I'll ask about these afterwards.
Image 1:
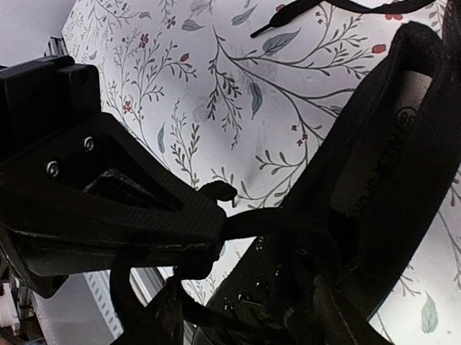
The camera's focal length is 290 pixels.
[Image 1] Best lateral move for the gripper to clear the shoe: left.
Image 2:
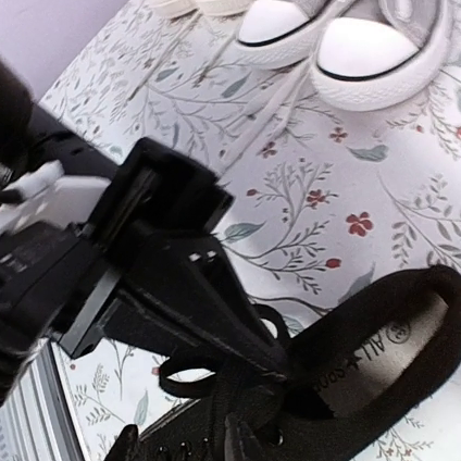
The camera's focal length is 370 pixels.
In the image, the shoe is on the right.
